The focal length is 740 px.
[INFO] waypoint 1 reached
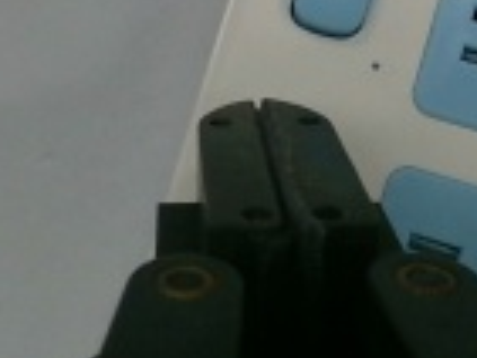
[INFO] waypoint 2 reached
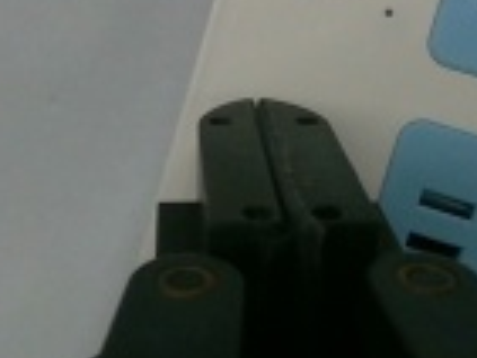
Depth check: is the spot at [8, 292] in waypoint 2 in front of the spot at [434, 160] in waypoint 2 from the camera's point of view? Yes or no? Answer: no
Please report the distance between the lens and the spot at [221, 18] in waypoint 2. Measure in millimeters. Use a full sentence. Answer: The depth at the spot at [221, 18] in waypoint 2 is 108 millimetres.
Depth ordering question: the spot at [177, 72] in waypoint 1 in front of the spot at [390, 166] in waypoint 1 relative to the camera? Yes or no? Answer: no
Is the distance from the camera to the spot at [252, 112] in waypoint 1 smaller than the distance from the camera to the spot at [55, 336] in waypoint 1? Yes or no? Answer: yes
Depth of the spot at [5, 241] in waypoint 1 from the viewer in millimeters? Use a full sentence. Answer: Looking through the camera, the spot at [5, 241] in waypoint 1 is about 148 millimetres away.
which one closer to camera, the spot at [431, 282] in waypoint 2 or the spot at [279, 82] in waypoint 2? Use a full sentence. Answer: Between the spot at [431, 282] in waypoint 2 and the spot at [279, 82] in waypoint 2, the one closer to the camera is the spot at [431, 282] in waypoint 2.
